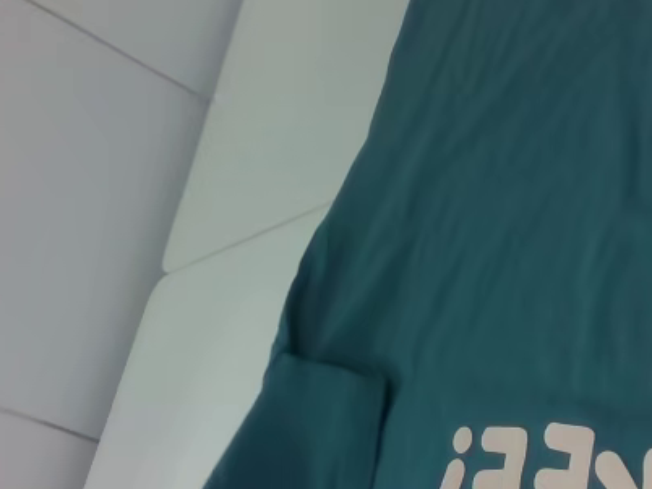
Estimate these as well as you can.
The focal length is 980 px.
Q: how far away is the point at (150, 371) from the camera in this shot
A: Roughly 0.900 metres
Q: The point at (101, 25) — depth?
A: Roughly 1.048 metres
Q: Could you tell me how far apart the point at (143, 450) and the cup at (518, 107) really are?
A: Not in this picture
